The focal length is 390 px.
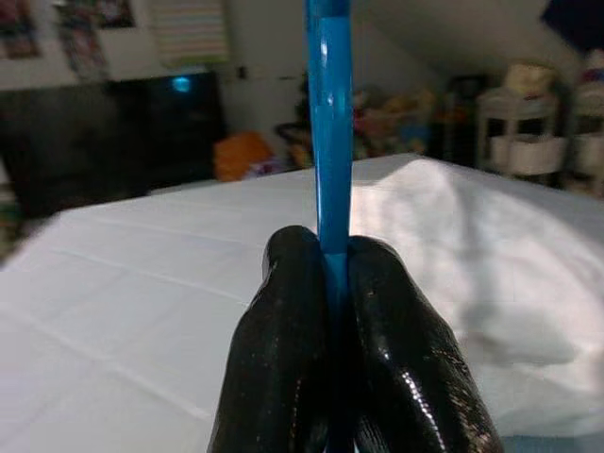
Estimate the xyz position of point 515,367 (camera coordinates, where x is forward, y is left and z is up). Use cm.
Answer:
(17.4, -9.6, -6.5)

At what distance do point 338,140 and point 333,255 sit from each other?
2.4 centimetres

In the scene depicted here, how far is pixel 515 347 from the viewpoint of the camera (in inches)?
7.03

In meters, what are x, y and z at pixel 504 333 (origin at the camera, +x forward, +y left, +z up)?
(0.184, -0.095, -0.052)

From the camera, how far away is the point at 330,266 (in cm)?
8.0

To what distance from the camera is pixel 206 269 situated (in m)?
0.413

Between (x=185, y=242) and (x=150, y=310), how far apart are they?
0.556 feet

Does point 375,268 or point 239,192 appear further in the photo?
point 239,192

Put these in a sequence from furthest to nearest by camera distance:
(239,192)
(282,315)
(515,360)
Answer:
1. (239,192)
2. (515,360)
3. (282,315)

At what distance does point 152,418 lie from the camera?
0.731 feet

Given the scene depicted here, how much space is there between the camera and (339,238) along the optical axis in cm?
8.1

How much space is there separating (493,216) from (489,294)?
5.2 centimetres

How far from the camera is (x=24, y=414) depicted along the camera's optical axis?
23.6cm

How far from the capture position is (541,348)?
175mm

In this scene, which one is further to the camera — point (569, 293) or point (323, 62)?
point (569, 293)

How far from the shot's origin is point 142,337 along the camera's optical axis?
0.303 metres

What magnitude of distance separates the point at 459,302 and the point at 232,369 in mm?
170

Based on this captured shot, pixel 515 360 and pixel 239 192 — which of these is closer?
pixel 515 360

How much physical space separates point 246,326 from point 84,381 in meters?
0.256

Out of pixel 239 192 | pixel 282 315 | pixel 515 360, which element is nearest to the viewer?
pixel 282 315

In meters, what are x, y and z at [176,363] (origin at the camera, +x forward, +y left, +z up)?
(0.269, 0.091, -0.097)

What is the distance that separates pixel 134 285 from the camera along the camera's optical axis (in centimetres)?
39.4

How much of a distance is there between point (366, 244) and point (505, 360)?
5.45 inches
